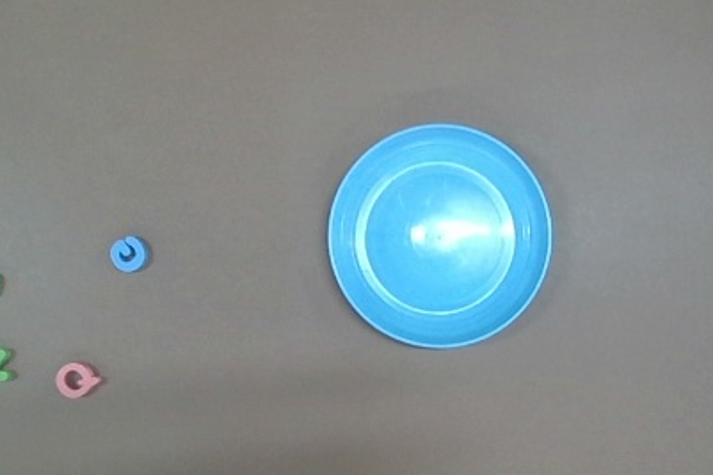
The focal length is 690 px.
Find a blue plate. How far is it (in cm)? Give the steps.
Pixel: (441, 216)
Edges: (440, 125), (440, 347)
Size in the image = 347 - 125 = 222 px
Physical size ≈ 19.9 cm
Depth = focal length × physical size / size in the image = 690 × 19.9 / 222 = 61.9 cm
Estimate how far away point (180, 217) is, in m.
0.638
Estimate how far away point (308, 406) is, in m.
0.640
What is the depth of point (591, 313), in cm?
63.7
